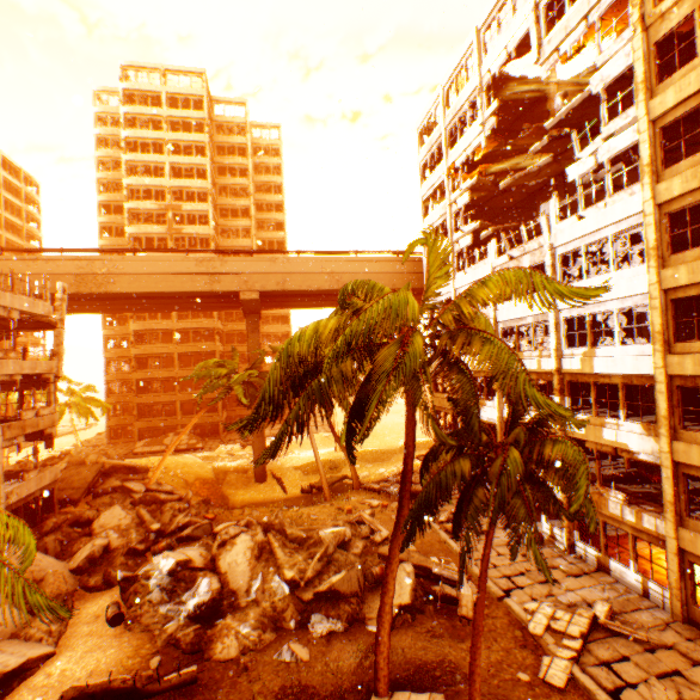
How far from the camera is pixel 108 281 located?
30.8 meters

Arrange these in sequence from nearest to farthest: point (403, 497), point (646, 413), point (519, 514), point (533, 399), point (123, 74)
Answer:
1. point (519, 514)
2. point (533, 399)
3. point (403, 497)
4. point (646, 413)
5. point (123, 74)

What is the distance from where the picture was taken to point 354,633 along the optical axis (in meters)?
13.1

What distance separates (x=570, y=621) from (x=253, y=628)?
36.1 feet

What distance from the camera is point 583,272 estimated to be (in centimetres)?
1690

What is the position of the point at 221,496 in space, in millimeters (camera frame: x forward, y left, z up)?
(33180, 11198, -12777)

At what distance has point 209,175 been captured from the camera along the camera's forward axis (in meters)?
49.6

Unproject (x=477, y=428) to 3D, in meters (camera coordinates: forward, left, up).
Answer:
(8.33, -2.79, -1.72)

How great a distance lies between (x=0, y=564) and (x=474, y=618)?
33.3 feet

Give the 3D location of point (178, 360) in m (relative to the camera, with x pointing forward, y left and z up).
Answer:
(47.84, 21.42, -1.29)

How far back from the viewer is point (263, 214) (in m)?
60.9

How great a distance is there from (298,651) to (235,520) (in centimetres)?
1019

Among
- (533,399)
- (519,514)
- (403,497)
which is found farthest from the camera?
(403,497)

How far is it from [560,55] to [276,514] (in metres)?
26.5

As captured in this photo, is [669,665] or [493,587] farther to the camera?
[493,587]

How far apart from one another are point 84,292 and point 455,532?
1311 inches

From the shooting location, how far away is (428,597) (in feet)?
49.0

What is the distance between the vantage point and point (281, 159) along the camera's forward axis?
203ft

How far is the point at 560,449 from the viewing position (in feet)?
25.1

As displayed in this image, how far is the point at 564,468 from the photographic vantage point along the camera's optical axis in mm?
7392

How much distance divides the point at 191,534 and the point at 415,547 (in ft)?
36.5

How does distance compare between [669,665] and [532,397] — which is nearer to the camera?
[532,397]
